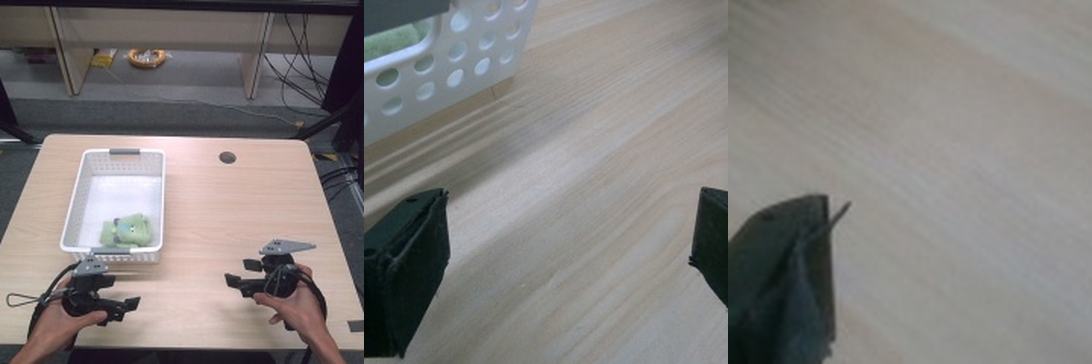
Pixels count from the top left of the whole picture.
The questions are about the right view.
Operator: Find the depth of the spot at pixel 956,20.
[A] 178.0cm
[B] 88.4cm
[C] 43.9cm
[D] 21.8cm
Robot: D
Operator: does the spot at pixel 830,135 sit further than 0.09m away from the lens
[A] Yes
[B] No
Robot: A
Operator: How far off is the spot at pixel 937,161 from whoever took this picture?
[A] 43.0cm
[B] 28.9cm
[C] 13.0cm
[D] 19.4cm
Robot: D
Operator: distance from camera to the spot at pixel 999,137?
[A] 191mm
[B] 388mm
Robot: A
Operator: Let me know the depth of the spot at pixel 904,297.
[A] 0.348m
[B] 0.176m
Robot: B
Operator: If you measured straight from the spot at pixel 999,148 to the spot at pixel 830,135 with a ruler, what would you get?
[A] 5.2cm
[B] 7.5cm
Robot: A
